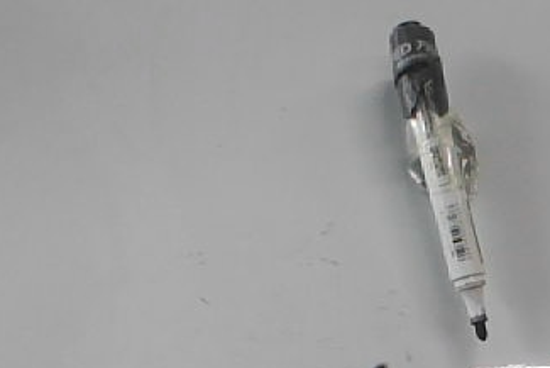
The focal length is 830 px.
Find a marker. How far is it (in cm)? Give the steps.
Position in the image: (442, 146)
Endpoints: (414, 22), (477, 336)
Size in the image = √((477 - 414)² + (336 - 22)²) = 320 px
Actual size ≈ 13.4 cm
Depth = focal length × actual size / size in the image = 830 × 13.4 / 320 = 34.8 cm
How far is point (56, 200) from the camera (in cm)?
37.5
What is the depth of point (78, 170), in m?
0.377
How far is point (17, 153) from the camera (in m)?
0.380
